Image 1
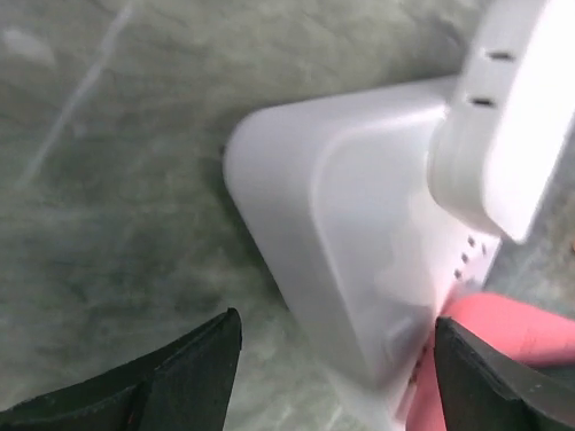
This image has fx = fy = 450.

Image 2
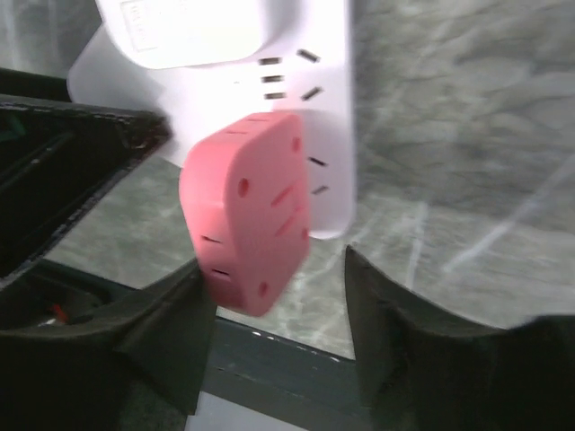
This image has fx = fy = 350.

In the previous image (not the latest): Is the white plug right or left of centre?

Right

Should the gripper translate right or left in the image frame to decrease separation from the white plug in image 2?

Left

